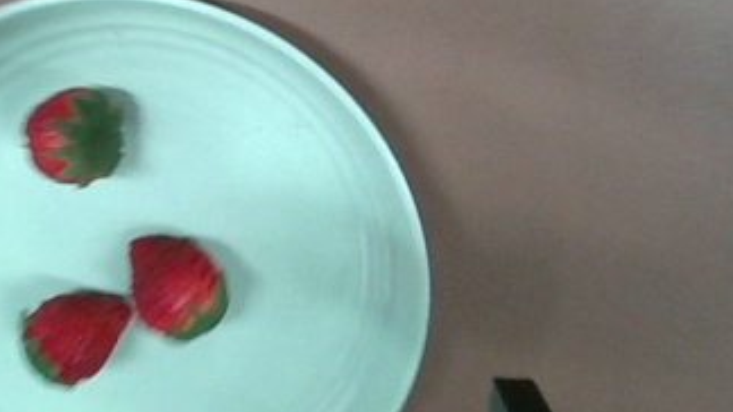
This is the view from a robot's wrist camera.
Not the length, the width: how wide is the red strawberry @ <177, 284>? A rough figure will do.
0.03 meters.
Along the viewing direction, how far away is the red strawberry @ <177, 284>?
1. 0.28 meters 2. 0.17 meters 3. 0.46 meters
1.
